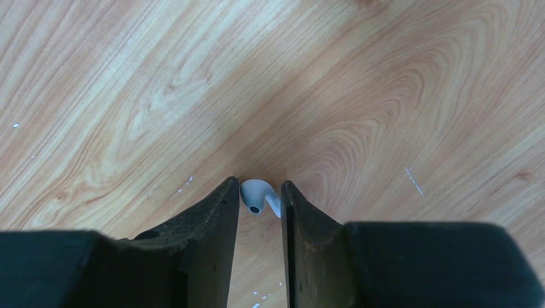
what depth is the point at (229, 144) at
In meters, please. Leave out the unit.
0.144
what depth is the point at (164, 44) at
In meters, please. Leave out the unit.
0.125
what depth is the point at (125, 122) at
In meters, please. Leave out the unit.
0.136
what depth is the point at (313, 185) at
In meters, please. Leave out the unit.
0.156
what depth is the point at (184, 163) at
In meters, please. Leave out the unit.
0.146
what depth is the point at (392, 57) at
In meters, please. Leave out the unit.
0.133
